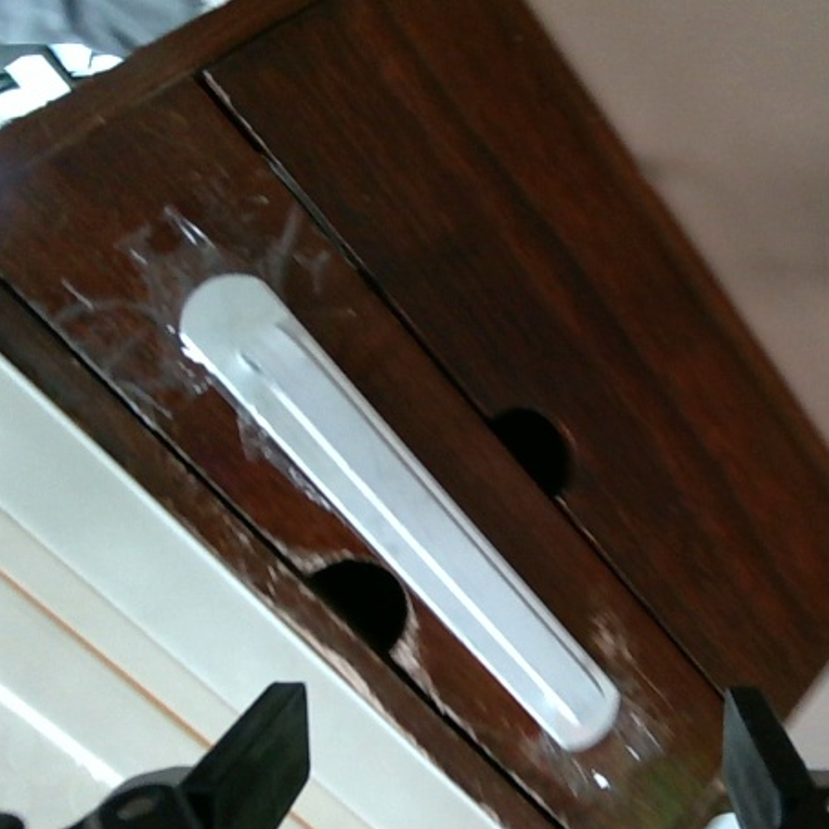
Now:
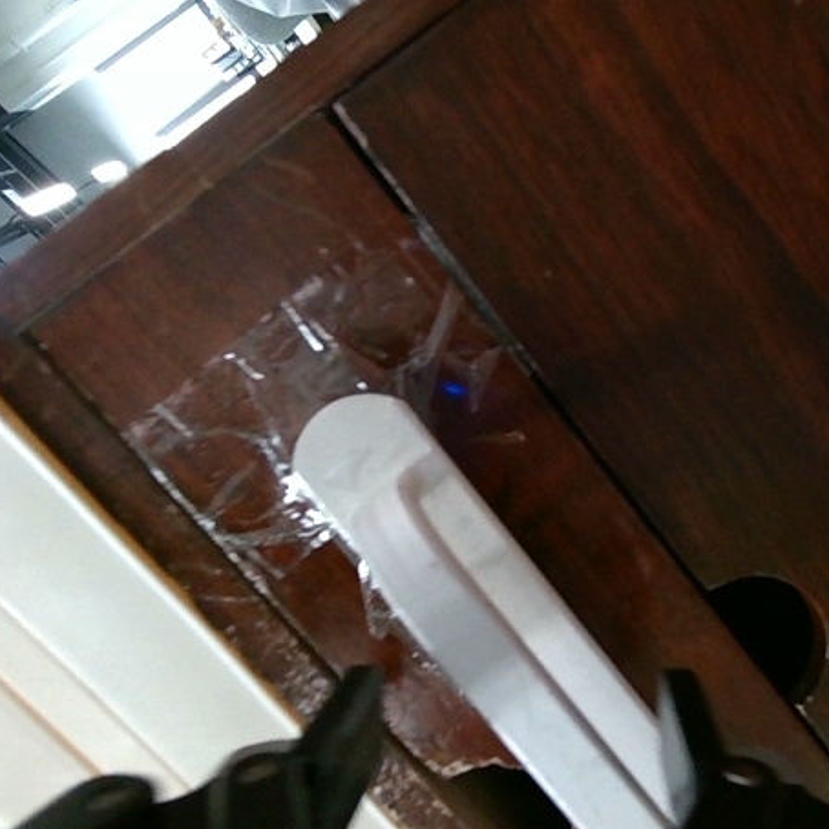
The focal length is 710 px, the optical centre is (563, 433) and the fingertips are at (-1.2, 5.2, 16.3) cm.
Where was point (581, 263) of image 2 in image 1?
[388, 192]
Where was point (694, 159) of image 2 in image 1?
[460, 129]
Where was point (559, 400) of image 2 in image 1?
[378, 285]
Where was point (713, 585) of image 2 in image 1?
[492, 414]
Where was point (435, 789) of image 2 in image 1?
[301, 579]
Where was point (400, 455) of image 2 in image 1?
[263, 319]
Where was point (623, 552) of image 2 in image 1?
[429, 393]
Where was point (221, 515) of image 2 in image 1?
[118, 368]
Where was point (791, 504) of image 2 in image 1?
[541, 358]
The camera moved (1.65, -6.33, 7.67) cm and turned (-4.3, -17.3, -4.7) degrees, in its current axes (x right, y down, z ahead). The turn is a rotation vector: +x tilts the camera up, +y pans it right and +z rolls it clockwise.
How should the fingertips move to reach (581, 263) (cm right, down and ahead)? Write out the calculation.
In image 1: (388, 192)
Lens distortion: small
Without the rotation = (388, 192) rotated by (4.3, 17.3, 4.7) degrees = (626, 132)
Shift in y = 132 − 263 = -131 px
Pixels from centre = 132 − 433 = -301 px
Depth = (focal length × move down − pixels from centre × move ahead) / shift = (710 × (-6.33) − (-301) × 7.67) / (-131) = (-4494.3 − (-2308.67)) / (-131) = -2185.63 / (-131) = 16.7 cm
Right of the camera = (x − centre x) × depth / focal length = (581 − 563) × 16.7 / 710 = 0.4 cm
Down from the camera = (y − centre y) × depth / focal length = (263 − 433) × 16.7 / 710 = -4.0 cm
Offset = (right, down, depth) − fingertips = (0.4, -4.0, 16.7) − (-1.2, 5.2, 16.3) = (1.6, -9.2, 0.4) cm
Would the fingertips close on that exact spot? no
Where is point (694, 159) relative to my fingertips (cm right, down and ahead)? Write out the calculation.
In image 1: (460, 129)
Lens distortion: small
Without the rotation = (460, 129) rotated by (4.3, 17.3, 4.7) degrees = (705, 62)
Shift in y = 62 − 159 = -97 px
Pixels from centre = 62 − 433 = -371 px
Depth = (focal length × move down − pixels from centre × move ahead) / shift = (710 × (-6.33) − (-371) × 7.67) / (-97) = (-4494.3 − (-2845.57)) / (-97) = -1648.73 / (-97) = 17.0 cm
Right of the camera = (x − centre x) × depth / focal length = (694 − 563) × 17.0 / 710 = 3.1 cm
Down from the camera = (y − centre y) × depth / focal length = (159 − 433) × 17.0 / 710 = -6.6 cm
Offset = (right, down, depth) − fingertips = (3.1, -6.6, 17.0) − (-1.2, 5.2, 16.3) = (4.3, -11.8, 0.7) cm
Would the fingertips close on that exact spot? no
